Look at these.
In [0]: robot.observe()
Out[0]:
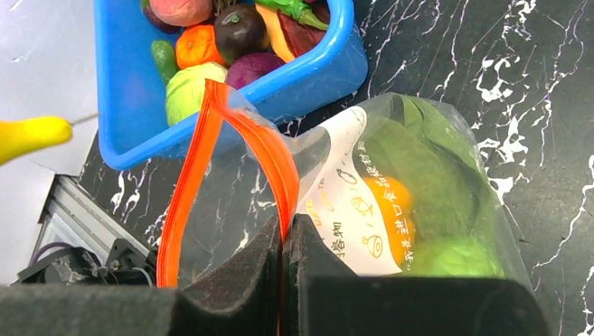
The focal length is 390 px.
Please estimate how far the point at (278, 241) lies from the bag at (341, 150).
6.4 cm
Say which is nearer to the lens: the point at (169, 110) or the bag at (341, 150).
the bag at (341, 150)
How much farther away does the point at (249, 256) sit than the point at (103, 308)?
7.0 cm
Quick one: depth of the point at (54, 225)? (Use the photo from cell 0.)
69.8 cm
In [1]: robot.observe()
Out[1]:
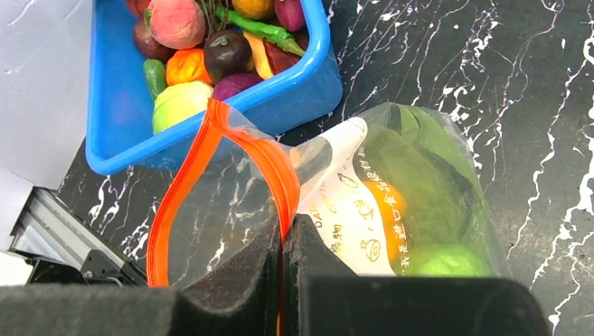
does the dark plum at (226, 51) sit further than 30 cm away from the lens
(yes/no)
yes
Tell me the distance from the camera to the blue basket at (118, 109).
48.9 cm
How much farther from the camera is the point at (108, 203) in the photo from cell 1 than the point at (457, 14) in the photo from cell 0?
23.7 cm
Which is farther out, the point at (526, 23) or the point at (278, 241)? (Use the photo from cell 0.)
the point at (526, 23)
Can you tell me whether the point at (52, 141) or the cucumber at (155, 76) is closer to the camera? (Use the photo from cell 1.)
the cucumber at (155, 76)
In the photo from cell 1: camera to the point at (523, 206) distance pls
33.2 cm
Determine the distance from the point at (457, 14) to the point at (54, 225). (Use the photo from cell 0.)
71.2 cm
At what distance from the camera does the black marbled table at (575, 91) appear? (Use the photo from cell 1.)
33.8 cm
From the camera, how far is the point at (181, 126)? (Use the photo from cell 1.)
38.3 cm
